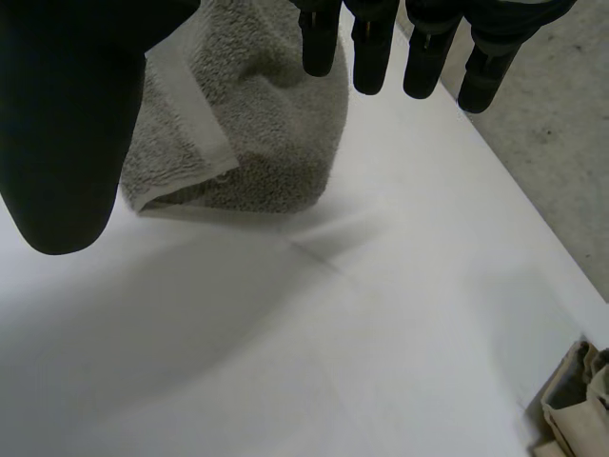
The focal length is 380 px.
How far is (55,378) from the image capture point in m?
0.148

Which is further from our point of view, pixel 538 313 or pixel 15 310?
pixel 538 313

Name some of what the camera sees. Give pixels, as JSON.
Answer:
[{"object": "grey towel", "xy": [252, 125]}, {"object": "beige cloth", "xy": [576, 405]}]

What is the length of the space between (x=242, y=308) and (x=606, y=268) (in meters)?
0.601

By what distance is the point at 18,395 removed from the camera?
0.140m

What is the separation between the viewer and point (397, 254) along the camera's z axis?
28.8 cm

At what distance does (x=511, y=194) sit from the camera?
0.546 metres

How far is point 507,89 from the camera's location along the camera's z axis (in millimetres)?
582

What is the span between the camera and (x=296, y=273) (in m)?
0.228

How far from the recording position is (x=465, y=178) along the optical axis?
0.458 metres

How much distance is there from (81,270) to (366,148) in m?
0.253

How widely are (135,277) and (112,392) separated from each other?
0.171ft

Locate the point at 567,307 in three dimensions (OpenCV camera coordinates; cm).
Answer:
(31.8, 9.9, 44.3)

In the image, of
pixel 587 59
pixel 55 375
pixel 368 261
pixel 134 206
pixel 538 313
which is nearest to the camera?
pixel 55 375

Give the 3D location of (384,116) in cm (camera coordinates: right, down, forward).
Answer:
(9.1, -11.9, 40.9)

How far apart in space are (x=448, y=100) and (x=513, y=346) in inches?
16.86

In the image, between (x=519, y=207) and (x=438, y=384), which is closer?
(x=438, y=384)

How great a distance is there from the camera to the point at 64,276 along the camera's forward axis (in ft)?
0.548
